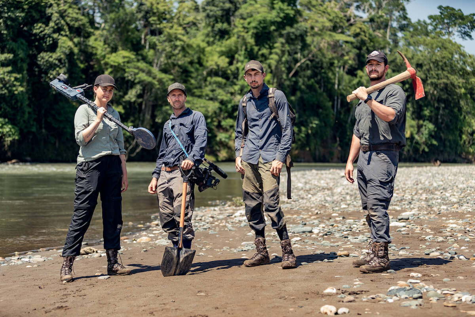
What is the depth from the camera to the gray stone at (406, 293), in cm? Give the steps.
Opposite edges: (387, 291), (422, 294)
Physical size across the line of sight ≈ 29.1 cm
Apparent size = √((422 − 387)² + (294 − 291)²) = 35 px
Focal length ≈ 510 px
Distance from the camera = focal length × physical size / apparent size = 510 × 29.1 / 35 = 424.0 cm
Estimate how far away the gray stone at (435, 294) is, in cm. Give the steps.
Opposite edges: (426, 295), (444, 296)
Physical size across the line of sight ≈ 14.8 cm
Apparent size = √((444 − 426)² + (296 − 295)²) = 18 px
Distance from the camera = focal length × physical size / apparent size = 510 × 14.8 / 18 = 419.3 cm
